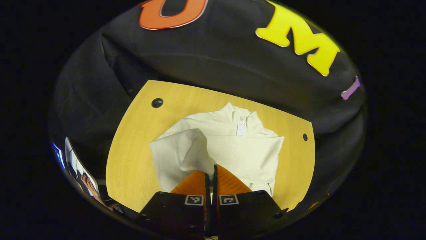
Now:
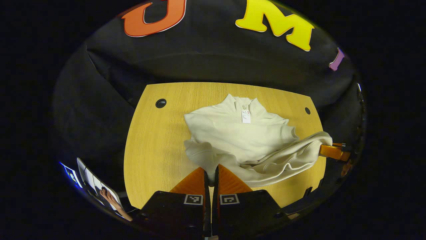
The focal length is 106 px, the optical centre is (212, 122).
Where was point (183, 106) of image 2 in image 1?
[180, 109]
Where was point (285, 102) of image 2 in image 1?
[282, 122]
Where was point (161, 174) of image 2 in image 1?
[143, 171]
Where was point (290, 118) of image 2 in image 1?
[285, 137]
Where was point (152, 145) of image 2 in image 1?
[140, 141]
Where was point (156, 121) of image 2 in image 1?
[149, 119]
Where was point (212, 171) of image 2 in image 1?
on the gripper
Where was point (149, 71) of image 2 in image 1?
[155, 66]
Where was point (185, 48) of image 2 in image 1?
[195, 51]
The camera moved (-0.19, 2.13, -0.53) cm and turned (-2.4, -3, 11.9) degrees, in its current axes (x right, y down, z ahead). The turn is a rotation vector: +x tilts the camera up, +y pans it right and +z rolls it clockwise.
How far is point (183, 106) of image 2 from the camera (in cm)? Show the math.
In image 1: (180, 109)
Lens distortion: small
With the camera's turn undone = (180, 109) rotated by (2.4, 3, -11.9) degrees = (183, 111)
Shift in y = 111 - 106 = 5 px, too small to triangulate
Depth by eye: about 40.6 cm
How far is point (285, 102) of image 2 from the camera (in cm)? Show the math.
In image 1: (282, 122)
Lens distortion: too large to triangulate
Depth by eye: about 44.5 cm
